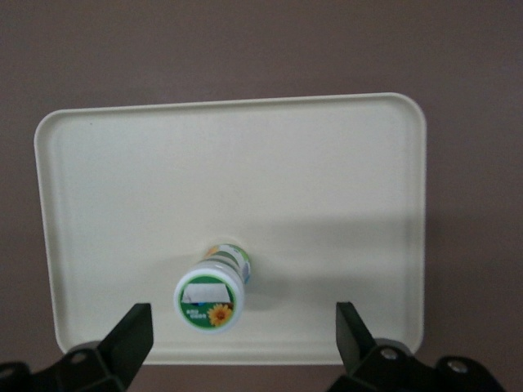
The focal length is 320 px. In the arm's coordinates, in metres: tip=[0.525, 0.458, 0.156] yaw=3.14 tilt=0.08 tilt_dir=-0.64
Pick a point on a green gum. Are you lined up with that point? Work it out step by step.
Green gum: pixel (210, 295)
Where the gripper would land: (266, 235)
Error right in the picture ≈ -0.034 m
Error up in the picture ≈ -0.022 m
Picture right, in the arm's axes = (cos(yaw), sin(yaw)) = (cos(3.14), sin(3.14)) = (-1.000, 0.002)
Picture up, in the arm's axes = (-sin(yaw), cos(yaw)) = (-0.002, -1.000)
Move = error right × picture right + error up × picture up = -0.034 × (-1.000, 0.002) + (-0.022) × (-0.002, -1.000) = (0.034, 0.022) m
Goal = tip + move = (0.525, 0.458) + (0.034, 0.022) = (0.559, 0.480) m
Distance to move = √(0.034² + 0.022²) = 0.040 m
Lined up (within 0.02 m)? 0.040 ≥ 0.02, so no
